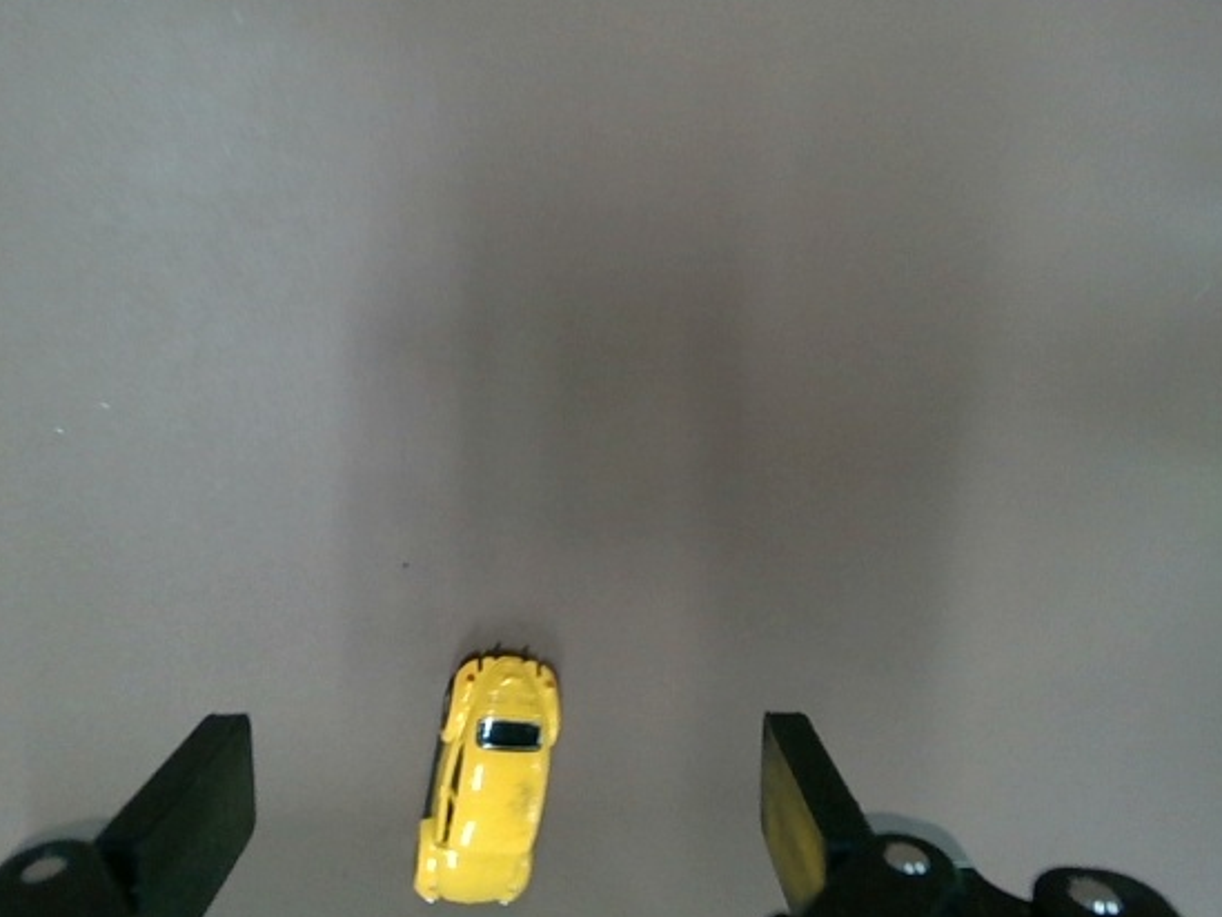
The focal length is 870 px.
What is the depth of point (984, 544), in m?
0.384
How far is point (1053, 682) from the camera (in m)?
0.405
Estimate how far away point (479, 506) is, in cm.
33.3
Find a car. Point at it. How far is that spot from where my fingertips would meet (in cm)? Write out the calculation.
Where the fingertips would meet: at (509, 729), depth ≈ 16.4 cm
Car: at (493, 777), depth ≈ 32.2 cm
Ahead = object depth - fingertip depth = 32.2 - 16.4 = 15.8 cm
Right of the fingertips ≈ -1.6 cm
Down from the fingertips ≈ 7.8 cm
Distance = √(ahead² + right² + down²) = √(15.8² + (-1.6)² + 7.8²) = 17.7 cm
